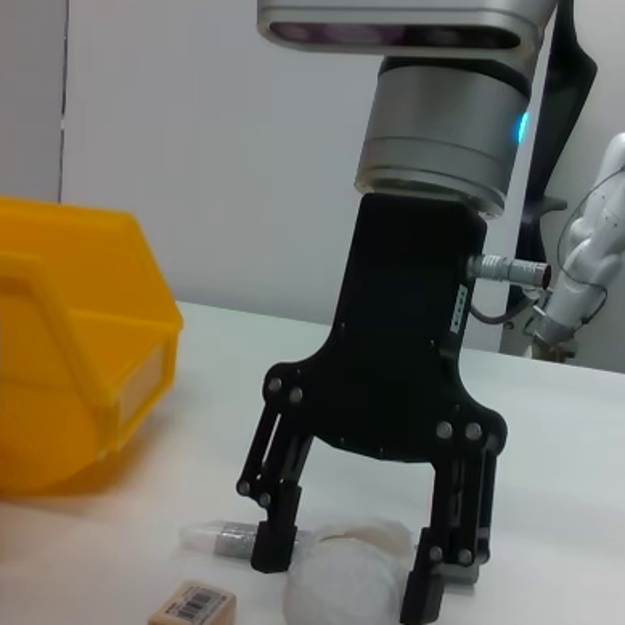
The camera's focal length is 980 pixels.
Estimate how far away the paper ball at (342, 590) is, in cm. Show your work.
True size: about 4.2 cm
Opposite edges: (286, 584), (402, 597)
Apparent size = sqrt((402 - 286)^2 + (597 - 584)^2) = 117 px
Depth = focal length * true size / apparent size = 980 * 4.2 / 117 = 35.2 cm
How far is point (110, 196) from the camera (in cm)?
86.9
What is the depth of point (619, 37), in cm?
255.5
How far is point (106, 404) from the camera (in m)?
0.444
